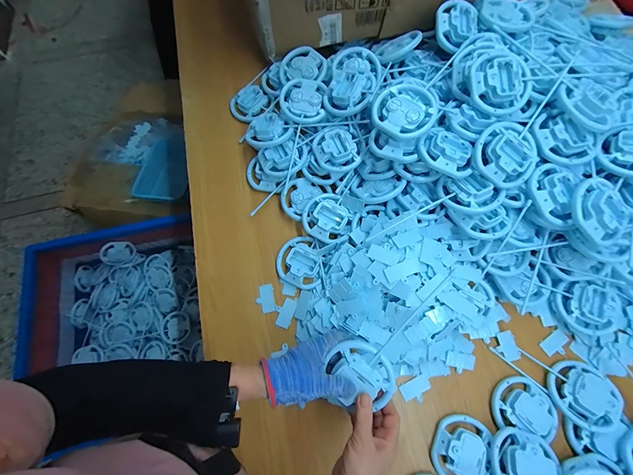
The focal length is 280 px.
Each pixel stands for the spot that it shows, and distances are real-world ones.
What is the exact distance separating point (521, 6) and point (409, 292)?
63.9 cm

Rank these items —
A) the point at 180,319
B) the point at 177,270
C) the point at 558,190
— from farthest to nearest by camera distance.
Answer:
the point at 177,270, the point at 180,319, the point at 558,190

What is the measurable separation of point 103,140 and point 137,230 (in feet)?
2.104

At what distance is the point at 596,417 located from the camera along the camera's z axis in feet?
1.516

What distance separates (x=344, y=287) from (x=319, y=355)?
0.143 m

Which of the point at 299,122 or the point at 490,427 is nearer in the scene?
the point at 490,427

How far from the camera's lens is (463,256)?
19.94 inches

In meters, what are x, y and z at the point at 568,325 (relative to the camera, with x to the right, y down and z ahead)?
(0.461, 0.161, 0.514)

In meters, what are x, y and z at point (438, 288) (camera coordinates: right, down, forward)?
(0.207, 0.087, 0.478)

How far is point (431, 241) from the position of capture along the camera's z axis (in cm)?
51.1

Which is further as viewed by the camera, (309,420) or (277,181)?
(277,181)

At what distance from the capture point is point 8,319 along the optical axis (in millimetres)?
1379

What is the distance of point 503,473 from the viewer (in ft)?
1.405

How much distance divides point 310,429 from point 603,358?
0.546 metres

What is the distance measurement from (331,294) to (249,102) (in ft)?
1.646

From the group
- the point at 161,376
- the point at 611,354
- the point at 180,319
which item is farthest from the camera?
the point at 180,319

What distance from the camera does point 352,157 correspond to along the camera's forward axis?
0.558 m

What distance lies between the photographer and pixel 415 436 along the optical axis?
0.481m

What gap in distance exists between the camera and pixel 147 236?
1037mm

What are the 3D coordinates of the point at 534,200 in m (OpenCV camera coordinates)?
(0.361, -0.061, 0.467)

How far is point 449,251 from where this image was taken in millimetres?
511

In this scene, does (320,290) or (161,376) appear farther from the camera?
(320,290)

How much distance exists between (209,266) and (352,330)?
0.308m
